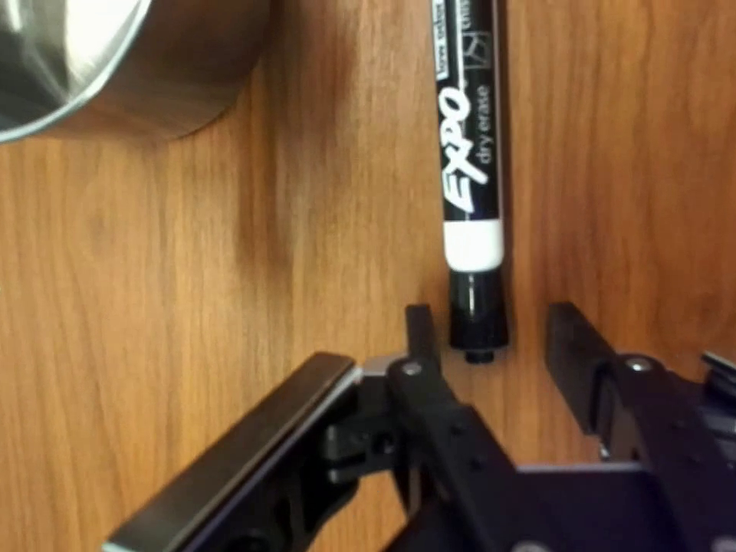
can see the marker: YES.
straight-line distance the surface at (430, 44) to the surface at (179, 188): 9 cm.
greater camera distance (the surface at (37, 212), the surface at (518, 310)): The surface at (37, 212).
